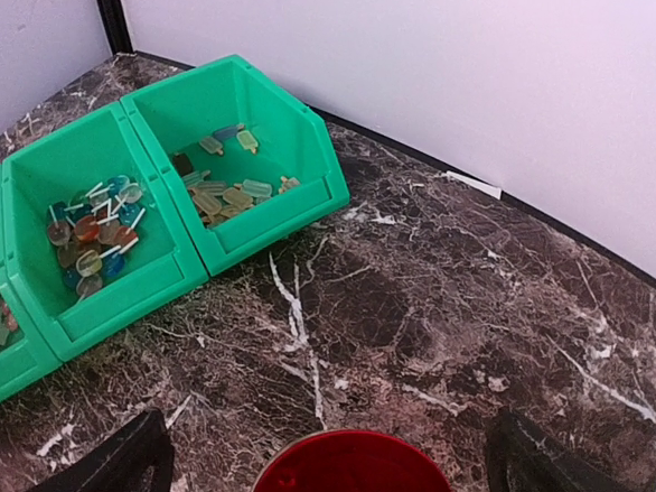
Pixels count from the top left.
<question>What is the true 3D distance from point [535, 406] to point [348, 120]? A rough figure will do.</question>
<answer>Measured in 3D, the distance from point [535, 406] to point [348, 120] is 34 cm.</answer>
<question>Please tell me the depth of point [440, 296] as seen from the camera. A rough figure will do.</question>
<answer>The distance between the lens and point [440, 296] is 28 cm.</answer>
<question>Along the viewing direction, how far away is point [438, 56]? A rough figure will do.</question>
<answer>Point [438, 56] appears at a camera distance of 31 cm.</answer>
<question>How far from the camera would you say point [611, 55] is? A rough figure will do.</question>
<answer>The camera is separated from point [611, 55] by 21 cm.</answer>
